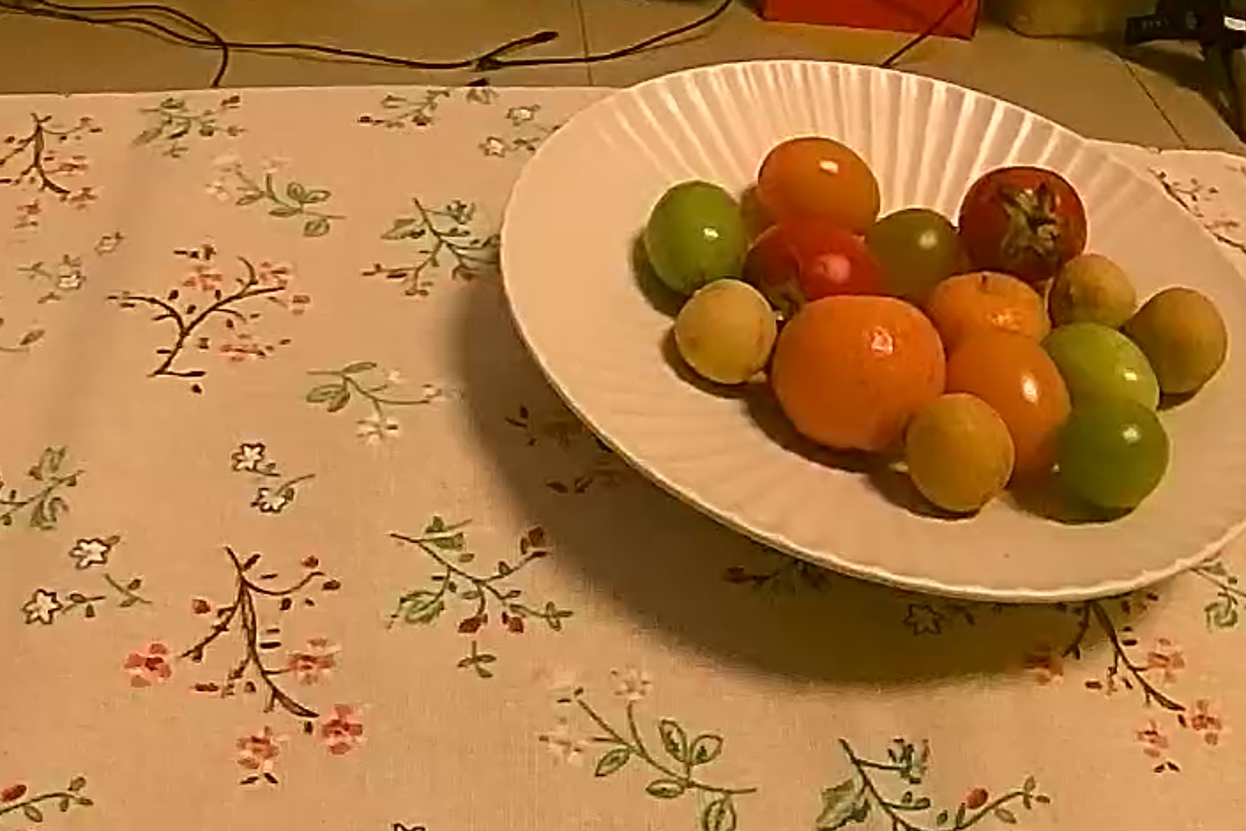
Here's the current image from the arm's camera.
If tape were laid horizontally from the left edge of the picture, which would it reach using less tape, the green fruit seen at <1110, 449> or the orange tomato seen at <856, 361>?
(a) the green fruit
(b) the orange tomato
b
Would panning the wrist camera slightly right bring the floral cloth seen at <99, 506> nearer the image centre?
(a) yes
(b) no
b
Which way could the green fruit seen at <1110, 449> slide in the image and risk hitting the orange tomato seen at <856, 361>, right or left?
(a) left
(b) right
a
